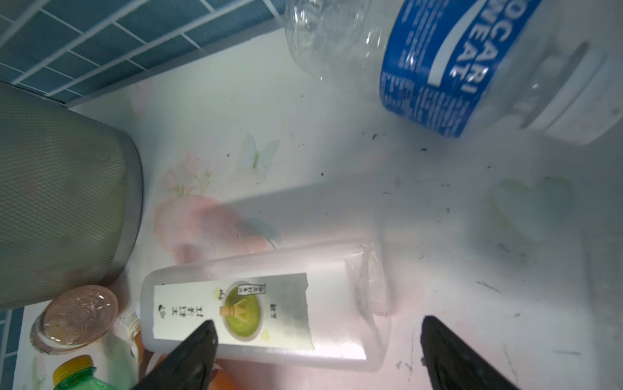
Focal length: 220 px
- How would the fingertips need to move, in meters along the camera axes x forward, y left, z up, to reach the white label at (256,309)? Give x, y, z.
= (0.021, 0.031, -0.001)
